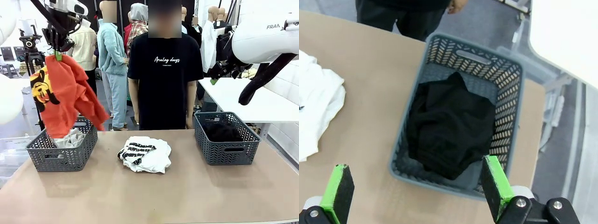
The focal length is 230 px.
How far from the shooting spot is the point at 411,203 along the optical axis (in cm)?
49.0

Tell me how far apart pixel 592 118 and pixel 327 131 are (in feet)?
5.98

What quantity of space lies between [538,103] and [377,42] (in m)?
0.47

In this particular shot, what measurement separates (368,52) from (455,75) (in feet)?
0.74

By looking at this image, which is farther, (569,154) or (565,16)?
(569,154)

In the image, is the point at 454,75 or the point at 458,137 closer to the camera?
the point at 458,137

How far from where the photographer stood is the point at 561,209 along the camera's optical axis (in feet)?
0.29

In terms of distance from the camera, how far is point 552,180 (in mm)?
1538

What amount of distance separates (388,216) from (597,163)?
1541 mm

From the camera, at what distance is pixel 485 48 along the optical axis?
1.575 ft

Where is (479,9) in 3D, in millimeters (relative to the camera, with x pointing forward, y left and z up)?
(1737, -267, 823)

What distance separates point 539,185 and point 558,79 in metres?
0.86

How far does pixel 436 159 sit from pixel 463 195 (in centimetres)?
8.1

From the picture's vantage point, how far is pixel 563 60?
699mm

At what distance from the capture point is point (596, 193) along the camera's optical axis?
1311 mm

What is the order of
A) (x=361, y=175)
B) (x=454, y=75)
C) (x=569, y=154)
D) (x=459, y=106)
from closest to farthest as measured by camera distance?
(x=459, y=106) → (x=361, y=175) → (x=454, y=75) → (x=569, y=154)

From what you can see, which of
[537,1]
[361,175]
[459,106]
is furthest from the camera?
[537,1]

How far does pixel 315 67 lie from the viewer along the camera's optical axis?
464 millimetres

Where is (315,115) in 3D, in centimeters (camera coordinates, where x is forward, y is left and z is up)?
(43.7, 28.2, -0.8)

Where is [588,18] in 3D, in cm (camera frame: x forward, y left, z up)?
(80.8, -60.8, 38.8)

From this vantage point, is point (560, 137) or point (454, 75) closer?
point (454, 75)

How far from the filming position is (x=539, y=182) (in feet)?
4.95

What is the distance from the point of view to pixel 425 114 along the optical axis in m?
0.41
